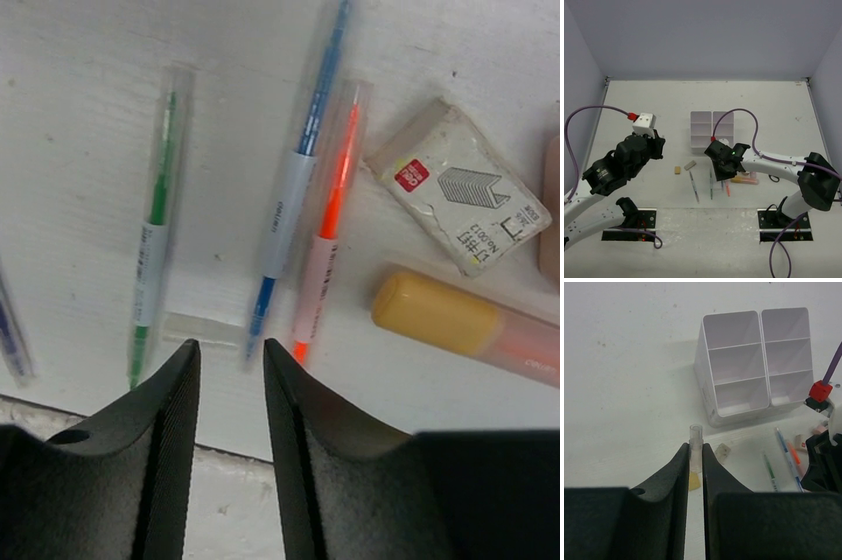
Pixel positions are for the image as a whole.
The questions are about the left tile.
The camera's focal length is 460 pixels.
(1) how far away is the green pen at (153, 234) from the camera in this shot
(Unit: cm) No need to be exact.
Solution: The estimated depth of the green pen at (153, 234) from the camera is 17 cm.
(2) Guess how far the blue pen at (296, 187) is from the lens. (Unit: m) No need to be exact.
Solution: The z-distance from the camera to the blue pen at (296, 187) is 0.15 m.
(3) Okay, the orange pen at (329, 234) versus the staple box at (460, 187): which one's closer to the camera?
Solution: Looking at the orange pen at (329, 234) and the staple box at (460, 187), what sits nearer the lens is the staple box.
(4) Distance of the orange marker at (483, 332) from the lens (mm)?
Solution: The distance from the camera to the orange marker at (483, 332) is 168 mm.
